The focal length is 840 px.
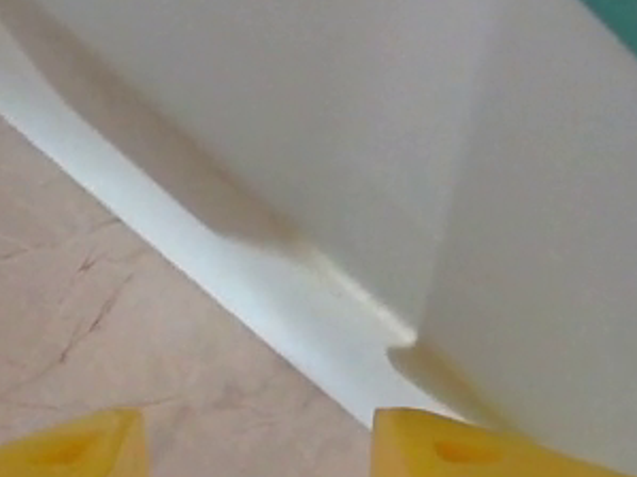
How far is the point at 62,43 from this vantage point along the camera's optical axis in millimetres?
79

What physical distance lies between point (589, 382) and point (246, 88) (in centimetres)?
4.6

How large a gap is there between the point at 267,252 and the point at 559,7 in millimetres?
41

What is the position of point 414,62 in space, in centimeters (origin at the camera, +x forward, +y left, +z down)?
(8.3, -1.0, -1.8)

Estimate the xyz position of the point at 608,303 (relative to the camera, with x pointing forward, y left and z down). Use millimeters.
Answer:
(90, -30, 6)

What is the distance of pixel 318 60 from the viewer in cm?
8.1

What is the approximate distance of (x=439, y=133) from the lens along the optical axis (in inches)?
3.32

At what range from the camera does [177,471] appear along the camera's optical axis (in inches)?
6.90

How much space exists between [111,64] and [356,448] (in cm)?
13.3

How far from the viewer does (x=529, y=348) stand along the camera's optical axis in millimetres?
88

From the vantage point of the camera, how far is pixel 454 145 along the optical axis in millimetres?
85

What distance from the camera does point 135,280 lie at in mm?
172

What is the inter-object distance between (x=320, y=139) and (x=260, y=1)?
0.048ft

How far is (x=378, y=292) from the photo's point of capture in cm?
8.3

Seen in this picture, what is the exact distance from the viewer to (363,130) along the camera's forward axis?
0.08 metres

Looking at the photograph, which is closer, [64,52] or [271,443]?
[64,52]

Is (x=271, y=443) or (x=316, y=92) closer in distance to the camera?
(x=316, y=92)

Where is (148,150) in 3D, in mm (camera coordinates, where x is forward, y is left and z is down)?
(94, 19, -10)

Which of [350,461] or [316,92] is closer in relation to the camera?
[316,92]

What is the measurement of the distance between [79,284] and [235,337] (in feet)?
0.11
